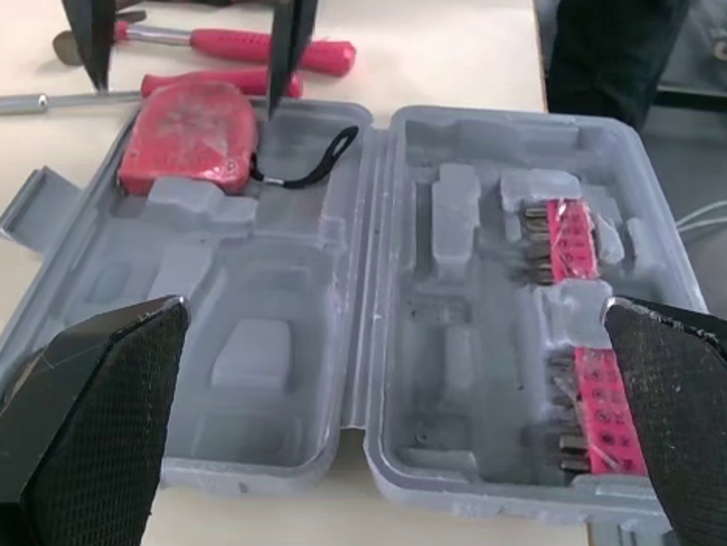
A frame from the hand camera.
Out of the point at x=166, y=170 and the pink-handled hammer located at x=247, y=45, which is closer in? the point at x=166, y=170
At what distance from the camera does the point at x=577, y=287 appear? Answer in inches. about 9.2 inches
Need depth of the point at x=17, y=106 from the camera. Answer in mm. about 329 millimetres
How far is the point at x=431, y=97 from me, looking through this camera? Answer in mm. about 349 millimetres
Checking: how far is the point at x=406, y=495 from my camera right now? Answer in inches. about 6.8 inches
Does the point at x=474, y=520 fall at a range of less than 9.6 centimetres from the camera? no
